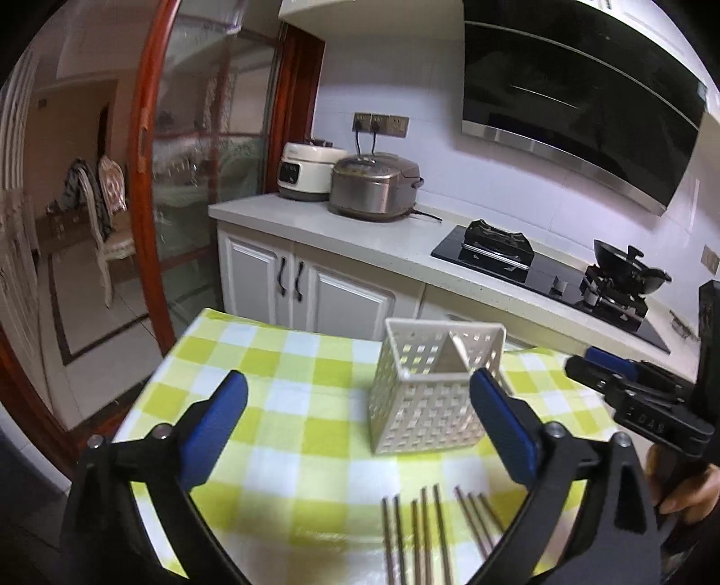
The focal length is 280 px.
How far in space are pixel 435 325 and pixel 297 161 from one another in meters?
0.882

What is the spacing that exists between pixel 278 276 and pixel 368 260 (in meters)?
0.337

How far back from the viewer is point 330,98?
3.553ft

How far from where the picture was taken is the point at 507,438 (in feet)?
0.248

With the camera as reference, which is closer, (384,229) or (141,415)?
(141,415)

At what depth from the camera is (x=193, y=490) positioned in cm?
20.2

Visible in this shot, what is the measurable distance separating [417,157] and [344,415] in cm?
104.4

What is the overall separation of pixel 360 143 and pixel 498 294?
950 mm

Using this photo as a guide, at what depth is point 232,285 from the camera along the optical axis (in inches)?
39.06

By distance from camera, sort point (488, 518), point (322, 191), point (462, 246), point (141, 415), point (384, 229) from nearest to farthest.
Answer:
point (488, 518)
point (141, 415)
point (462, 246)
point (384, 229)
point (322, 191)

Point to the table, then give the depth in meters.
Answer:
(288, 405), 0.339 meters

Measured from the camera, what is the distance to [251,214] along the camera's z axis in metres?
0.801

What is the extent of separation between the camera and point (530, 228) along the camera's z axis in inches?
36.69

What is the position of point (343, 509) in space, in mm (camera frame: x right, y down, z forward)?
(-17, 220, 225)

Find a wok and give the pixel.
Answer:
(625, 269)

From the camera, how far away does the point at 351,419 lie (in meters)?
0.335

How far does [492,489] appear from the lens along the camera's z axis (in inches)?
9.77

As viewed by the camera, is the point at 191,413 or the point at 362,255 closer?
the point at 191,413

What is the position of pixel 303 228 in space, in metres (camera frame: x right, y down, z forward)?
(-0.149, -0.181, 0.714)
